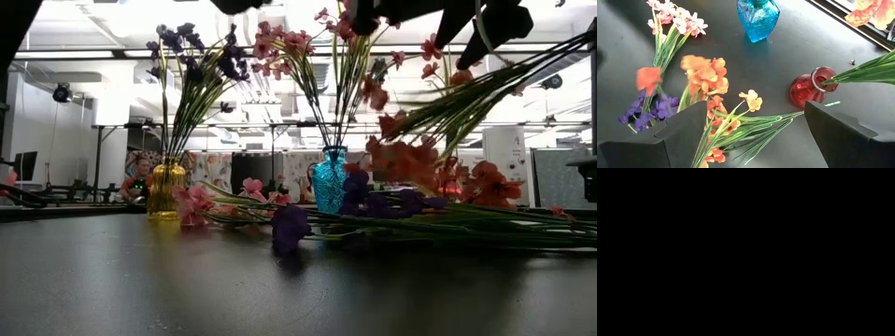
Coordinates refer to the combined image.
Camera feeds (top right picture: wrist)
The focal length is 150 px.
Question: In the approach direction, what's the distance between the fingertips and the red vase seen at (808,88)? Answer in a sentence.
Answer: Moving straight along its axis, the tool tip reaches the level of the red vase seen at (808,88) after 16.2 cm.

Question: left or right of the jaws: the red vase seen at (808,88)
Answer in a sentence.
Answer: Measured against the claw, the red vase seen at (808,88) lies right.

